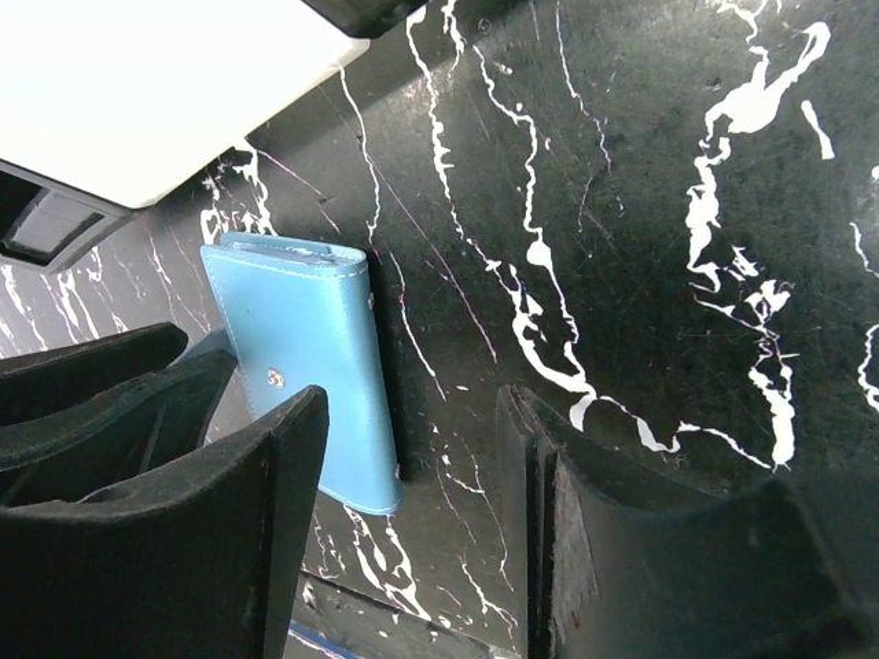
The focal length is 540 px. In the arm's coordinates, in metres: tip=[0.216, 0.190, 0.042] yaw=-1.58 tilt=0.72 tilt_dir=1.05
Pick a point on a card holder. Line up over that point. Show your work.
Card holder: at (294, 298)
Spot straight below the gripper: (470, 349)
Offset right in the picture ≈ -0.056 m
Offset up in the picture ≈ 0.007 m
Picture right, in the arm's axes = (cos(yaw), sin(yaw)) = (cos(-1.58), sin(-1.58)) = (-0.009, -1.000)
Picture up, in the arm's axes = (-sin(yaw), cos(yaw)) = (1.000, -0.009)
Move = offset right · picture right + offset up · picture up = -0.056 · (-0.009, -1.000) + 0.007 · (1.000, -0.009) = (0.008, 0.056) m
Target = tip + move = (0.216, 0.190) + (0.008, 0.056) = (0.224, 0.246) m
Length of the move = √(0.008² + 0.056²) = 0.057 m
Already lined up (within 0.02 m)? 0.057 ≥ 0.02, so no
